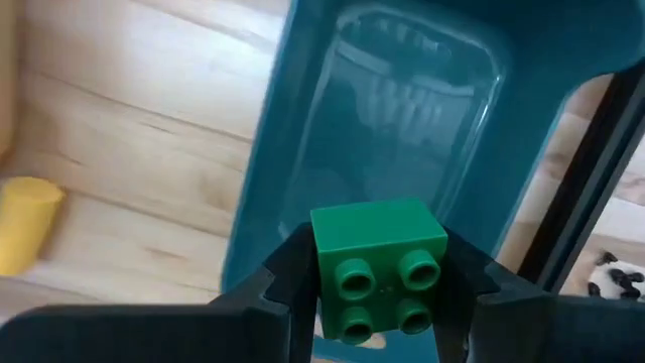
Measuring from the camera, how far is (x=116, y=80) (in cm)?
20.7

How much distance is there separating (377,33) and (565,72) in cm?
10.5

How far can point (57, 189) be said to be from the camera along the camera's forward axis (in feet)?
0.71

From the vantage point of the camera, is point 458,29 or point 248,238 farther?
point 458,29

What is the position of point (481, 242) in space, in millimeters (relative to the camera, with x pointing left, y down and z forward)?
(-96, 37, 203)

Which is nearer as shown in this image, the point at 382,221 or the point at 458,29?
the point at 382,221

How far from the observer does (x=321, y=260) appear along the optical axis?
0.267ft

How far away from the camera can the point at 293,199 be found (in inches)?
8.95

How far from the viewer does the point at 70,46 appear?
20.1cm

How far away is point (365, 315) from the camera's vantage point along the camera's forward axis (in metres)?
0.09

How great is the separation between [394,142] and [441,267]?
0.15m

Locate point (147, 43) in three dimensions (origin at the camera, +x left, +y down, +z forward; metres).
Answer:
(0.112, -0.087, 0.202)

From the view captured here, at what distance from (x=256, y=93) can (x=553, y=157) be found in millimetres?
207

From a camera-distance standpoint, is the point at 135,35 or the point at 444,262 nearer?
the point at 444,262

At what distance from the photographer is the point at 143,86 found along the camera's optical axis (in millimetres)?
208

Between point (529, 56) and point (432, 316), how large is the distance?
0.17 metres

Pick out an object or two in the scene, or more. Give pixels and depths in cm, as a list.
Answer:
- small green block (380, 267): 8.3 cm

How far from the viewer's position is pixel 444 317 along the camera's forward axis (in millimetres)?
74
